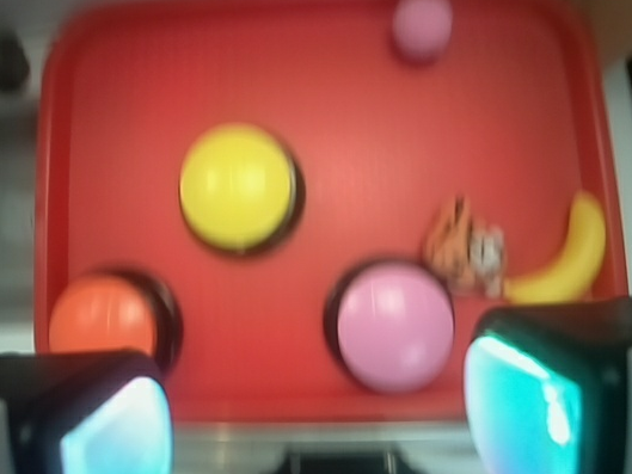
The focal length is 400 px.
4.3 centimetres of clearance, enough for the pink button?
no
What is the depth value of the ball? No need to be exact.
Approximately 27 centimetres.
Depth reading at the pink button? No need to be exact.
24 centimetres from the camera.
